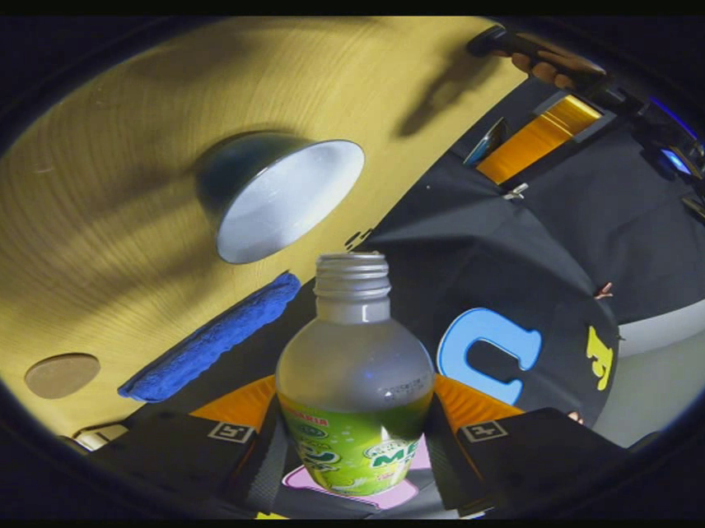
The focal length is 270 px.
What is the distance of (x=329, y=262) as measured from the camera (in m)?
0.095

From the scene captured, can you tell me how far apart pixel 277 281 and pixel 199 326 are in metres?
0.154

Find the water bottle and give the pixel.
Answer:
(354, 383)

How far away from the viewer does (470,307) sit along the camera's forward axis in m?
0.549

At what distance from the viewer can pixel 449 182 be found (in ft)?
2.022

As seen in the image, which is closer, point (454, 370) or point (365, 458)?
point (365, 458)

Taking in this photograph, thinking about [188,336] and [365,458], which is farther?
[188,336]

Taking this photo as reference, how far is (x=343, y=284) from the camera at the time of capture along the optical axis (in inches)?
3.64

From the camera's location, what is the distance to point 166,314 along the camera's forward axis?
225 mm

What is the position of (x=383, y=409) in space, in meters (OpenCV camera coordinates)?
(0.010, 0.056, 0.076)

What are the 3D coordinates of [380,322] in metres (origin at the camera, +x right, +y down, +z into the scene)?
(0.011, 0.025, 0.095)

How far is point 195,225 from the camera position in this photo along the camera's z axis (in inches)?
6.89

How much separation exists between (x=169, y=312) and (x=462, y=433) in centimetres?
28.7

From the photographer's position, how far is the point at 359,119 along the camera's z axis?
0.720ft

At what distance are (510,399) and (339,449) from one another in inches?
24.15

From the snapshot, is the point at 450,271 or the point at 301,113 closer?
the point at 301,113

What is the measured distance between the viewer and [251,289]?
1.230ft

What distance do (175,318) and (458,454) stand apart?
0.304 metres
